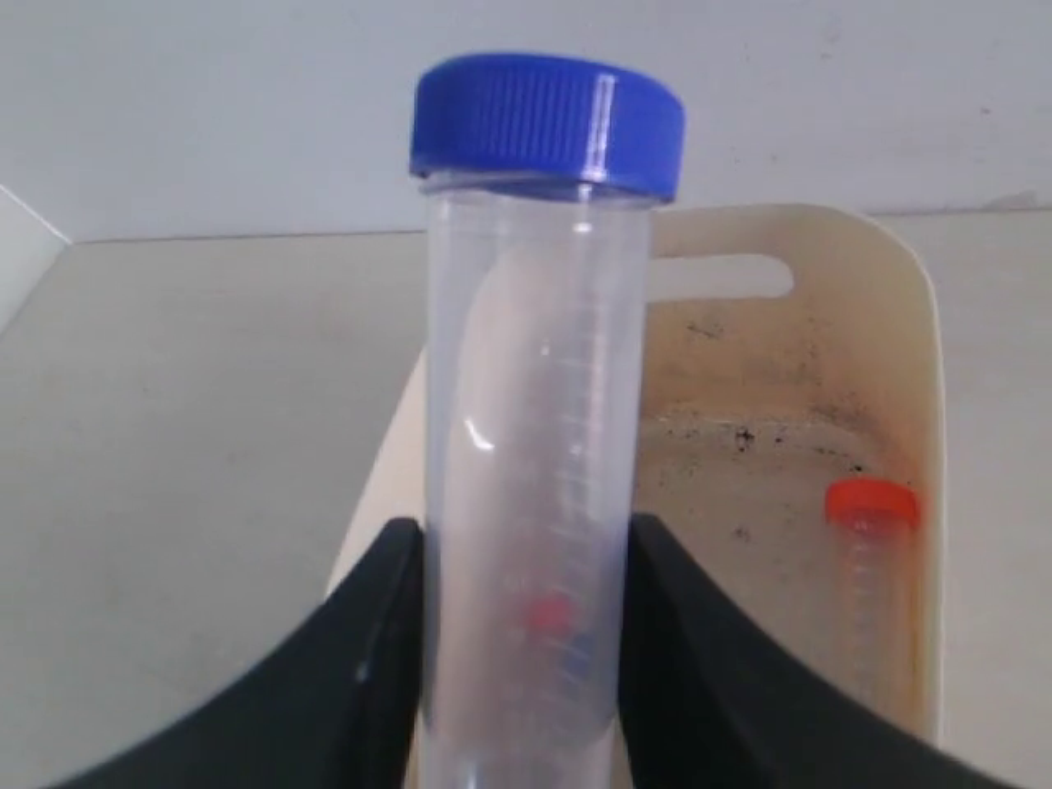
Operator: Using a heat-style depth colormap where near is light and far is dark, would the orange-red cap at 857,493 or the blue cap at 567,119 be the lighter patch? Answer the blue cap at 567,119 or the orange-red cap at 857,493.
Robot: the blue cap
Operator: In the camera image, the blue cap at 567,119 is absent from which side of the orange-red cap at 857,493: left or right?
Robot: right
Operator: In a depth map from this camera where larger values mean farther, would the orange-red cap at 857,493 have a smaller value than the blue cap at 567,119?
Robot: no
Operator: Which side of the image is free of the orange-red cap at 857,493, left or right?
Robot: left
